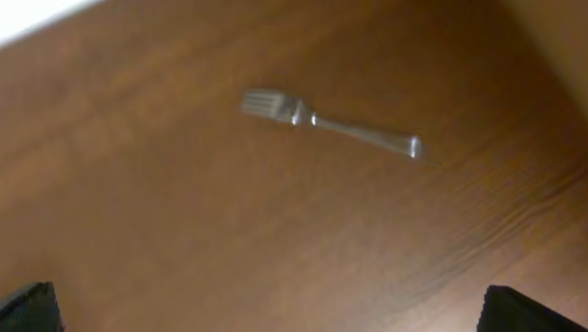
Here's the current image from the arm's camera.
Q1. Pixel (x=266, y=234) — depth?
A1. Maybe 41.8 centimetres.

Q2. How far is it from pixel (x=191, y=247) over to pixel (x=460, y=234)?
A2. I get 26.2 centimetres.

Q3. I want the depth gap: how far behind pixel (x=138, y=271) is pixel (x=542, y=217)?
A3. About 7.7 centimetres further away.

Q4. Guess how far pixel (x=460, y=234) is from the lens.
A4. About 45.1 centimetres.

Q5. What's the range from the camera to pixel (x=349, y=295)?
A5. Maybe 42.2 centimetres.

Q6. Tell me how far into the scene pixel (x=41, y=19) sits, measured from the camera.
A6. 41.3 centimetres, roughly.

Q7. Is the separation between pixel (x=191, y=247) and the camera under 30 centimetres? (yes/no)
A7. No

